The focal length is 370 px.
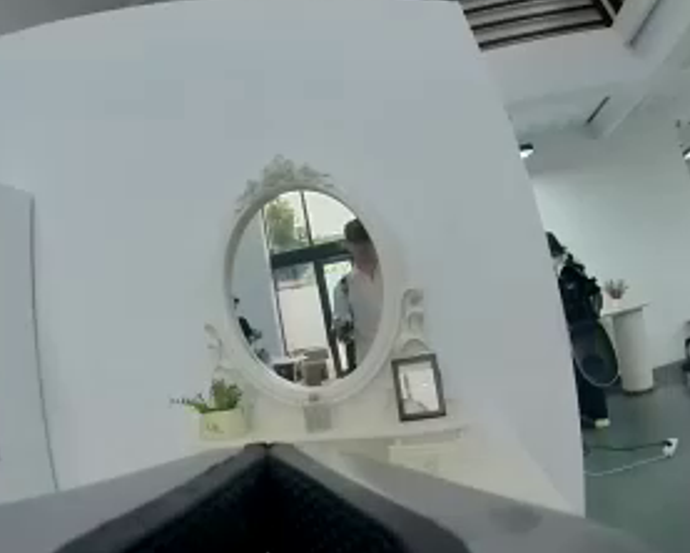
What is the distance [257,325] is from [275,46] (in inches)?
37.80

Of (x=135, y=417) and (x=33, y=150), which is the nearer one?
(x=135, y=417)

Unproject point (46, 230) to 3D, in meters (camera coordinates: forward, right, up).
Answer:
(1.302, -1.281, 0.199)

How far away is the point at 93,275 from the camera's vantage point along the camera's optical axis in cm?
122.9

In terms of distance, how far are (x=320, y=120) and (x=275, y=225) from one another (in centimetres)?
35.6

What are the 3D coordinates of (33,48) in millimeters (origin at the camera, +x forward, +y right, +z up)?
(1473, -1712, 1324)

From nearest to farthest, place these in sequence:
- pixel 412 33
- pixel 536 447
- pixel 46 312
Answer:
1. pixel 536 447
2. pixel 412 33
3. pixel 46 312

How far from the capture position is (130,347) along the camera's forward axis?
1.167 metres

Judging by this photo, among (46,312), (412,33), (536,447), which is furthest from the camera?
(46,312)

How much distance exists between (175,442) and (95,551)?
1.276m

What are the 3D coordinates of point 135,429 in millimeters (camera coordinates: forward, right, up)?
(1139, -716, -552)

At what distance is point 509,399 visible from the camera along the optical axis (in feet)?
3.196

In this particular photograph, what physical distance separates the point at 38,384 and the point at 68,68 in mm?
1525

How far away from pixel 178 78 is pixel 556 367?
1575mm

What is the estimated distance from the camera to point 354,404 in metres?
0.997

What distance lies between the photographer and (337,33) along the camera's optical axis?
3.764 feet

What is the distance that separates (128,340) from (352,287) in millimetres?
808

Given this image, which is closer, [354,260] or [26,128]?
[354,260]

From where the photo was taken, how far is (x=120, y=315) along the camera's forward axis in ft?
3.900

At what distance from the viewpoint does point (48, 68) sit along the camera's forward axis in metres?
1.416

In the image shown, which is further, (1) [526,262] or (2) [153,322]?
(2) [153,322]

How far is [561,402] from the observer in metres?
0.958

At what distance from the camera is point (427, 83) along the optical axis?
3.559ft
